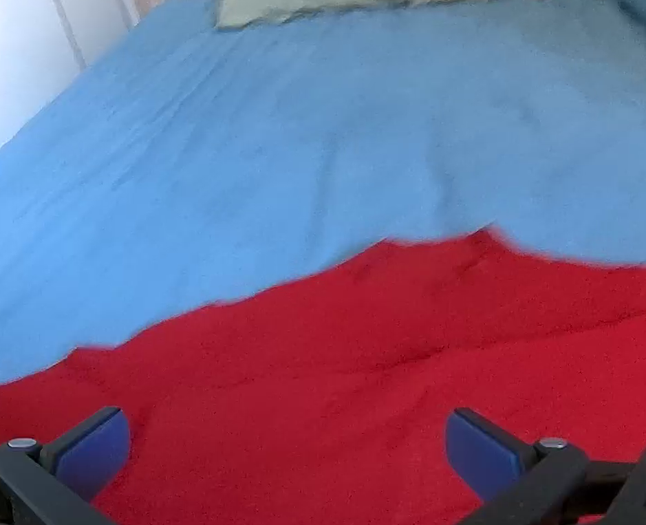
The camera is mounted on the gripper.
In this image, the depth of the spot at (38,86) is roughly 104.9 centimetres.
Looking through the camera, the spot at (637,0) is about 77.5 centimetres away.
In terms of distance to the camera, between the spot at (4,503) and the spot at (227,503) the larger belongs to the spot at (227,503).
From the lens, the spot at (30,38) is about 101.7 centimetres away.
